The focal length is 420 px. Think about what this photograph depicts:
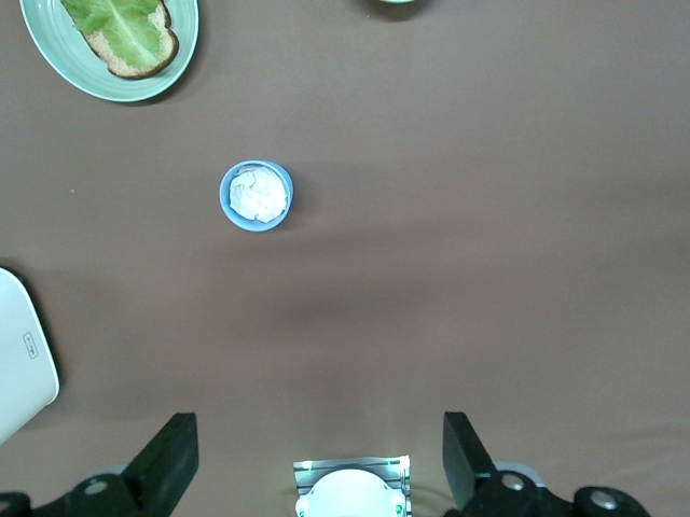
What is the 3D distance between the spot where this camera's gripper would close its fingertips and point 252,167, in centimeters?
37.0

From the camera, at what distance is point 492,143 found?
1.799 ft

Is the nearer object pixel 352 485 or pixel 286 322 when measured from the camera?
pixel 286 322

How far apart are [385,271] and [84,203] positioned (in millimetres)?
424

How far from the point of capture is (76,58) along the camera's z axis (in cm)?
49.9

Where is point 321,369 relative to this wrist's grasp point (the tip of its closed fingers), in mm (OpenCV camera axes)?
(-31, 103, 484)

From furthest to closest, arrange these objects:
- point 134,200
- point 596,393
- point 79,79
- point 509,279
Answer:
point 596,393, point 509,279, point 134,200, point 79,79

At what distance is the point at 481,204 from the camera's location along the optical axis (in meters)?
0.572

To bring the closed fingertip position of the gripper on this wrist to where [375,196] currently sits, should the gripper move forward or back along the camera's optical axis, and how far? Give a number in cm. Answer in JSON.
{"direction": "forward", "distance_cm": 40.3}

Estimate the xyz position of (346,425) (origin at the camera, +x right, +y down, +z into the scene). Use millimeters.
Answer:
(-3, 266, 681)

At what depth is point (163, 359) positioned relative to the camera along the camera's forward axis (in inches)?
25.13

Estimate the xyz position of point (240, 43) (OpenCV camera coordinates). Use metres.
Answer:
(-0.132, -0.270, 0.508)

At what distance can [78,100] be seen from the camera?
0.525 metres

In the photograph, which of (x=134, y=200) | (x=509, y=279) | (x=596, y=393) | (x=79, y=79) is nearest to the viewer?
(x=79, y=79)

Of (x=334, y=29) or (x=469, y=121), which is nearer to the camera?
(x=334, y=29)

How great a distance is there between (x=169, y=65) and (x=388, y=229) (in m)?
0.347

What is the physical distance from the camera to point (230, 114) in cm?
53.3

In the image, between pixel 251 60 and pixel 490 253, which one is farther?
pixel 490 253

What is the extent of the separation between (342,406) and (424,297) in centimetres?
22.3

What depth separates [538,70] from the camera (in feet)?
1.711

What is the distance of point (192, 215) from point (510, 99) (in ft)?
1.469

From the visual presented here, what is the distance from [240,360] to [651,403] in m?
0.666

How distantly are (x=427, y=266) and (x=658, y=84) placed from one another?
372 millimetres

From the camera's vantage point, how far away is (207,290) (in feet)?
1.986

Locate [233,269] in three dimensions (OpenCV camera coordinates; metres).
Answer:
(-0.164, 0.009, 0.597)

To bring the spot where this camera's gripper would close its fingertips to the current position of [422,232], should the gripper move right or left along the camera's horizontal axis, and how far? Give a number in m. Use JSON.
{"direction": "right", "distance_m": 0.113}

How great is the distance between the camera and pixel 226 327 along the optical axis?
24.56 inches
